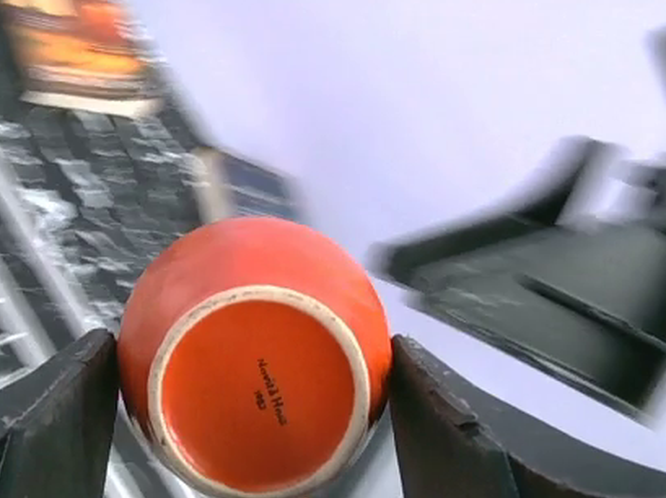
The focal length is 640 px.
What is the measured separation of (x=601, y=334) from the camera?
0.209 m

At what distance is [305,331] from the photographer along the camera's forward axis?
10.8 cm

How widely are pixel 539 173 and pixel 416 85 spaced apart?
6.35 inches

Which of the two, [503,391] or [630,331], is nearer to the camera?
[630,331]

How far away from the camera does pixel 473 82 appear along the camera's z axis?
688mm

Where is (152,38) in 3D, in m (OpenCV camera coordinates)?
(-0.239, -0.278, 0.824)

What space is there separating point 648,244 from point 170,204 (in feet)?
1.668

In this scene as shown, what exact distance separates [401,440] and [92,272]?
44.0 centimetres

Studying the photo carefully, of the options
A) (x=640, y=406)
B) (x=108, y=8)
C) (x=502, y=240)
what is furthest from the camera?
(x=108, y=8)

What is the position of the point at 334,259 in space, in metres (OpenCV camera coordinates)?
(0.000, 0.002, 0.127)

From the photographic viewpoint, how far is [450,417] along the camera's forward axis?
106 mm

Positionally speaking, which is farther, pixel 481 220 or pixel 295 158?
pixel 295 158

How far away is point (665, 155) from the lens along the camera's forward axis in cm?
63.9

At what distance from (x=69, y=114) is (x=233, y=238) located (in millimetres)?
538

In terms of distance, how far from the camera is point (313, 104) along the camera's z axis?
0.765 metres

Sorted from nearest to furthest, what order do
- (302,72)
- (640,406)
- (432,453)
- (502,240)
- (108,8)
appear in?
1. (432,453)
2. (640,406)
3. (502,240)
4. (108,8)
5. (302,72)

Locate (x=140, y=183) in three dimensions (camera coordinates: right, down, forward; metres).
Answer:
(-0.192, -0.066, 0.621)

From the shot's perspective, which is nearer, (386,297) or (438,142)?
(438,142)

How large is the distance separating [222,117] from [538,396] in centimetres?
51.6

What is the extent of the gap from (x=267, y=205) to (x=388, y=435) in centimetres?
29.8

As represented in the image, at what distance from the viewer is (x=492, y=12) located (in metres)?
0.660

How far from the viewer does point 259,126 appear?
2.633 ft

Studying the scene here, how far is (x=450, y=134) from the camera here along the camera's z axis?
71.3 cm
